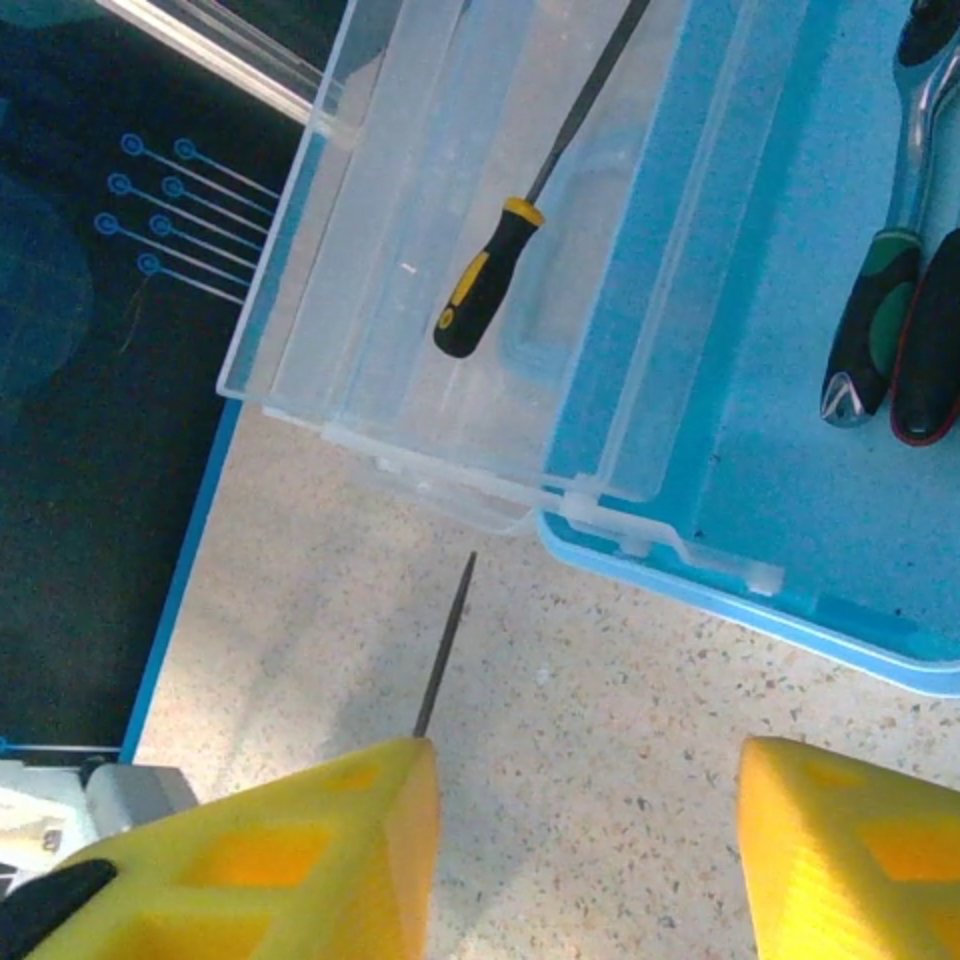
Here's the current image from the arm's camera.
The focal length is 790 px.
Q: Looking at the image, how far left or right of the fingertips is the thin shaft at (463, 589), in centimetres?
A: left by 5.8 centimetres
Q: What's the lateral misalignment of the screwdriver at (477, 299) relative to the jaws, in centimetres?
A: left by 3.8 centimetres
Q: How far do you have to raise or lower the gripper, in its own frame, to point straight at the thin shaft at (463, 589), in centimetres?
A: down by 14.2 centimetres
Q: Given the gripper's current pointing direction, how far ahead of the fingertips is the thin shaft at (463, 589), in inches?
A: 10.0 inches
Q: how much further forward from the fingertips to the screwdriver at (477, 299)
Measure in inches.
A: 8.4 inches
